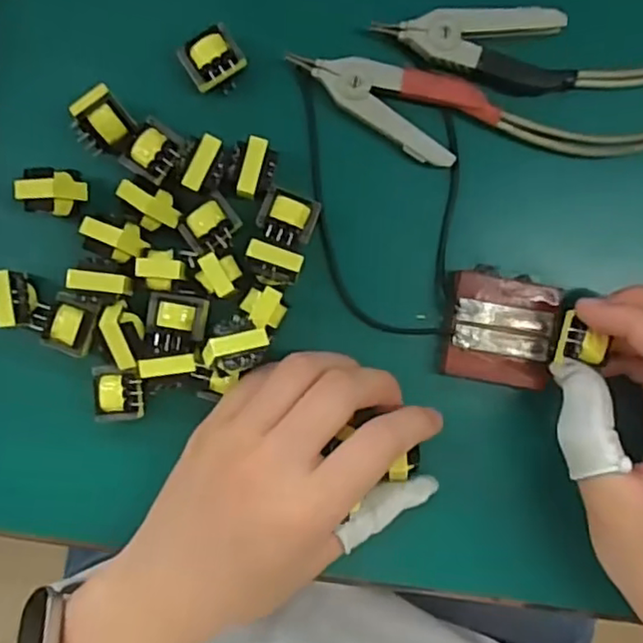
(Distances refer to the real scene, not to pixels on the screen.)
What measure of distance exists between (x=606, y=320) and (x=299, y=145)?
0.508 ft

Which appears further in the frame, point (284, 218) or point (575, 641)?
point (575, 641)

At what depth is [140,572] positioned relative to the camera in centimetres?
27.2

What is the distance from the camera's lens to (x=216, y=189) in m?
0.288

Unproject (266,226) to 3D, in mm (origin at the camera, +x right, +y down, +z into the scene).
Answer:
(-24, -42, 285)

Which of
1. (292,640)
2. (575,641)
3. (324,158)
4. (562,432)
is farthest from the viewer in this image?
(575,641)

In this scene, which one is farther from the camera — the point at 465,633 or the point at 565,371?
the point at 465,633

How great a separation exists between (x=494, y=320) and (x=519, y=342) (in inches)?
0.60

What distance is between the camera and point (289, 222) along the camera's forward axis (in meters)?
0.284

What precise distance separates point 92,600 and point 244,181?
0.193m

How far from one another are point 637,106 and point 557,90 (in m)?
0.040

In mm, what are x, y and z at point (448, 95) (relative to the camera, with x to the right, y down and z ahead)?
(58, -103, 293)

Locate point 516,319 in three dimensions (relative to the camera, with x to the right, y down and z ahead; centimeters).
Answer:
(8.9, -0.1, 29.4)

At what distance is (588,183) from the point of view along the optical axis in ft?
1.011

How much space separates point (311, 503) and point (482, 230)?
0.151 m

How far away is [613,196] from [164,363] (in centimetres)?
22.5

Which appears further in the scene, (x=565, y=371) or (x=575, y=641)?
(x=575, y=641)

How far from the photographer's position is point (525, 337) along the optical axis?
294 millimetres

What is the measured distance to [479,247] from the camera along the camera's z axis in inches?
12.03

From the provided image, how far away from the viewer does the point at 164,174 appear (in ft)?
0.927

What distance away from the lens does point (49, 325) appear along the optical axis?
0.923 feet

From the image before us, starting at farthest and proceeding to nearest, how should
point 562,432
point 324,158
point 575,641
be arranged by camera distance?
1. point 575,641
2. point 324,158
3. point 562,432

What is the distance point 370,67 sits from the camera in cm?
28.9
